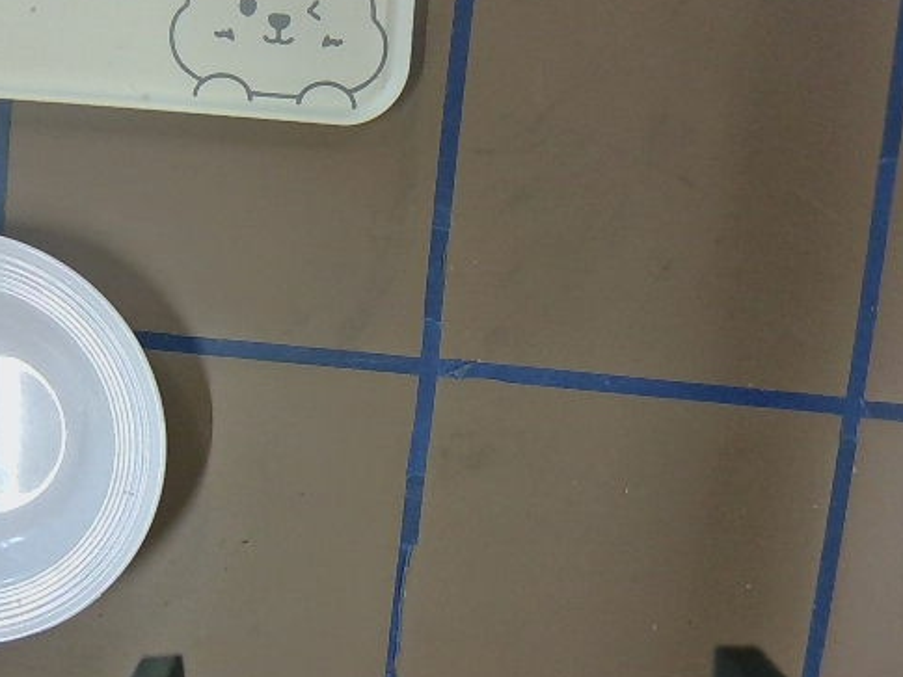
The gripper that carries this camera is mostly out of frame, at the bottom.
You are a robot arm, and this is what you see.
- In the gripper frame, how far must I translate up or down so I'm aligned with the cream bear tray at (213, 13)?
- 0.208 m up in the tool frame.
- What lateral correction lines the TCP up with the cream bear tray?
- It's 0.102 m to the left.
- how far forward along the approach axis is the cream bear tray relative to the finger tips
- Roughly 0.328 m ahead of the tips.
